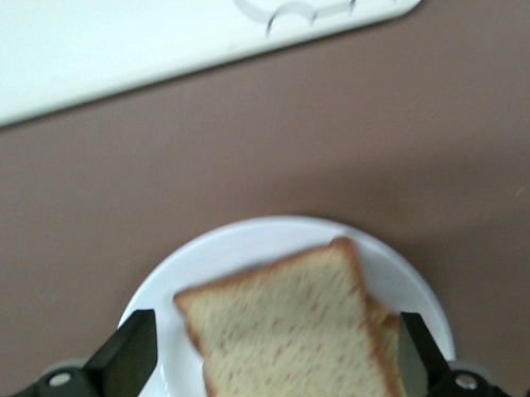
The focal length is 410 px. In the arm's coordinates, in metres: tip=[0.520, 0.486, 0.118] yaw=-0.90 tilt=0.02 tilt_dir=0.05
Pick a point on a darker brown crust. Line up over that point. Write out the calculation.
Darker brown crust: at (368, 315)
Spot straight below the gripper: (287, 262)
Offset right in the picture ≈ 0.046 m
Offset up in the picture ≈ -0.030 m
Picture right, in the arm's axes = (cos(yaw), sin(yaw)) = (cos(-0.90), sin(-0.90)) = (0.622, -0.783)
Picture up, in the arm's axes = (-sin(yaw), cos(yaw)) = (0.783, 0.622)
Move = offset right × picture right + offset up × picture up = 0.046 × (0.622, -0.783) + (-0.030) × (0.783, 0.622) = (0.005, -0.055) m
New position = tip + move = (0.520, 0.486) + (0.005, -0.055) = (0.525, 0.431) m
Length of the move = √(0.005² + (-0.055)²) = 0.055 m
Lined up before moving (within 0.02 m)? 0.055 ≥ 0.02, so no
